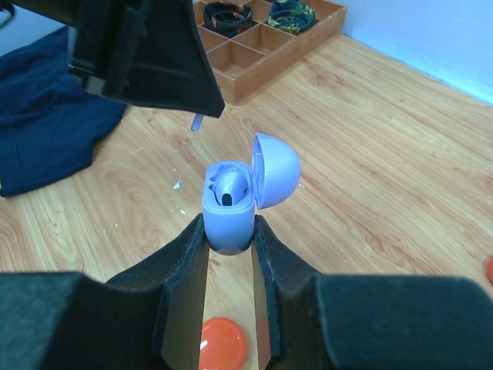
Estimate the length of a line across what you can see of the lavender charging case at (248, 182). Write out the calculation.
Actual span ~ 4.7 cm
Opposite edges: (206, 235), (281, 141)
Span in pixels = sqrt((281 - 206)**2 + (235 - 141)**2) = 120 px
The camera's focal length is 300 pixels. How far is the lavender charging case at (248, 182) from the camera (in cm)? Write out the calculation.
Distance from the camera = focal length * actual span / span in pixels = 300 * 4.7 / 120 = 11.8 cm
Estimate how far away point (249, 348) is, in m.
0.270
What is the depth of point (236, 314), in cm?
28.9
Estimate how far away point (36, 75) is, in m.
0.533
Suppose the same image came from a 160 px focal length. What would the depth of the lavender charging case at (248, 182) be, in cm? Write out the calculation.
Distance from the camera = focal length * actual span / span in pixels = 160 * 4.7 / 120 = 6.3 cm
